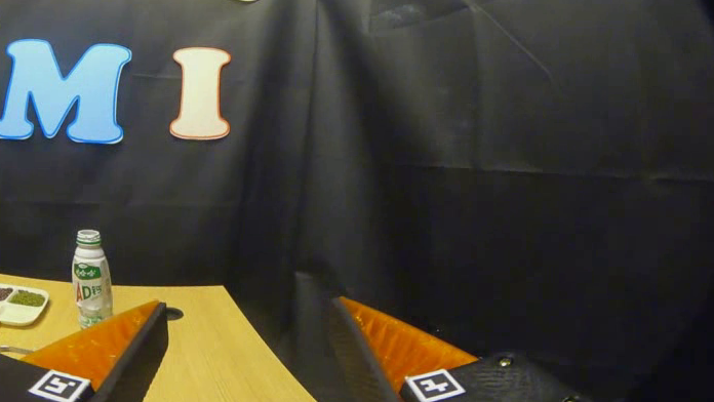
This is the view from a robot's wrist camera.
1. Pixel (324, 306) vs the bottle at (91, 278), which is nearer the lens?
The bottle at (91, 278).
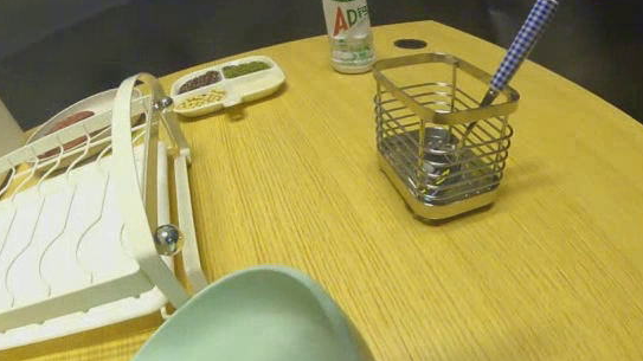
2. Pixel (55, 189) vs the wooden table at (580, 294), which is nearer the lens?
The wooden table at (580, 294).
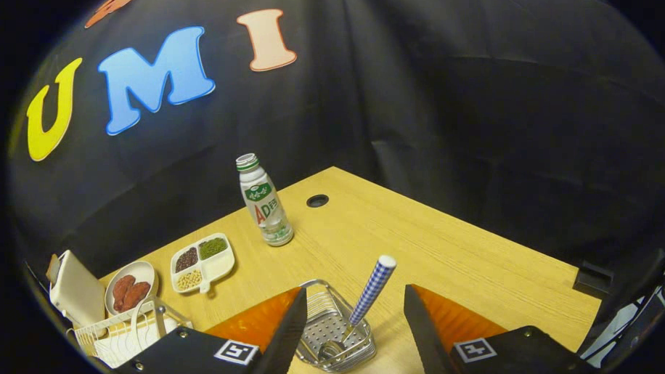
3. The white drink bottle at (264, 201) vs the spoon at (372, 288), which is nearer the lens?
The spoon.
